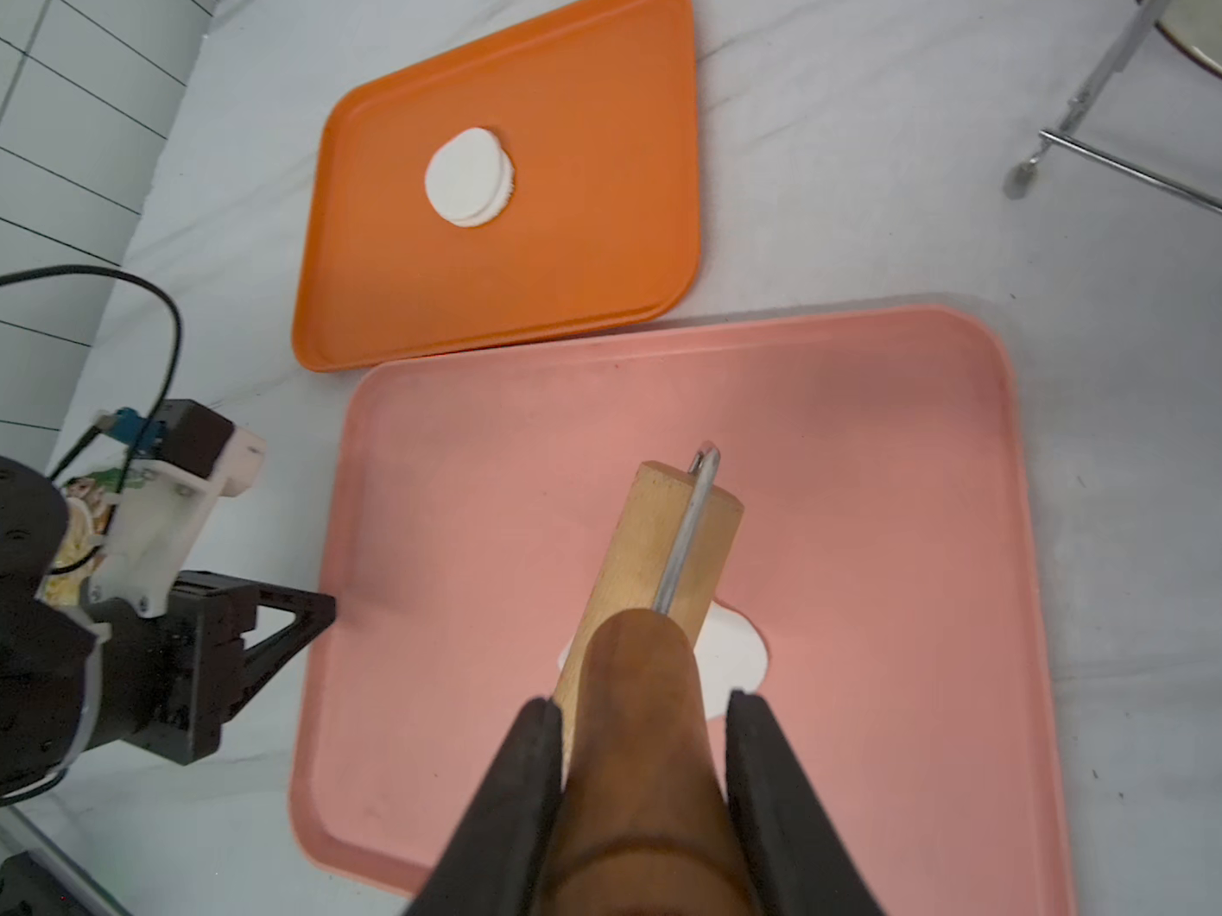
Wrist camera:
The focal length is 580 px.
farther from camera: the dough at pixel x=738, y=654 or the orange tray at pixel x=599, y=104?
The orange tray
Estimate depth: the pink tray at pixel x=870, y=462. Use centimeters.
Approximately 27.1cm
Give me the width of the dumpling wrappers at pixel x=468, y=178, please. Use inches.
Approximately 2.5in
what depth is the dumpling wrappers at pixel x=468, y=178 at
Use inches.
Approximately 15.7in
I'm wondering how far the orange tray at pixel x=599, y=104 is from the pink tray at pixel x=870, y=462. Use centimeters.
Approximately 27.5cm
